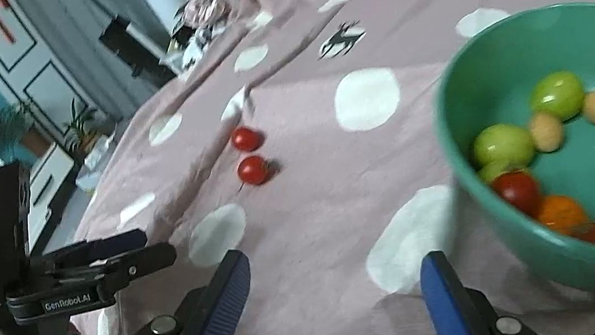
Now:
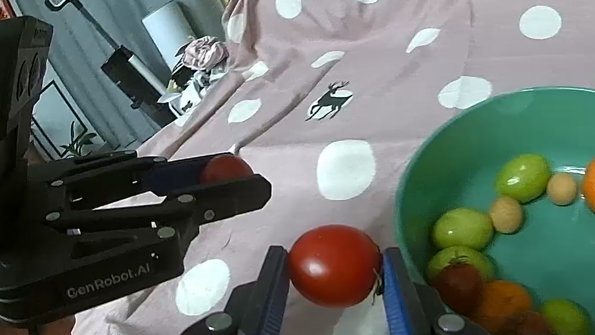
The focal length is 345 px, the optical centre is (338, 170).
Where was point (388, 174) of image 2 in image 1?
[413, 99]
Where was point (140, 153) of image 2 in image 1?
[144, 112]
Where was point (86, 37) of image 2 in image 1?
[81, 12]
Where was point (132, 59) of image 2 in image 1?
[129, 28]
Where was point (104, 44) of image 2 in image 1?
[99, 16]
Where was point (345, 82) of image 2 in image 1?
[356, 21]
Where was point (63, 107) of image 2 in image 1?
[62, 85]
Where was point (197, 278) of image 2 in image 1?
[210, 226]
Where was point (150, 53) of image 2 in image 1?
[148, 19]
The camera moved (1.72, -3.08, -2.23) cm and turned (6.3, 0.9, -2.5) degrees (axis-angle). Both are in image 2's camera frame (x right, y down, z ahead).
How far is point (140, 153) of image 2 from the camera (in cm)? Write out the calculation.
Match in image 1: (144, 112)
Lens distortion: too large to triangulate
Depth by eye ≈ 60.7 cm
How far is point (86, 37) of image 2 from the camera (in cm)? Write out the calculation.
Match in image 1: (81, 12)
Lens distortion: too large to triangulate
Depth by eye ≈ 152.2 cm
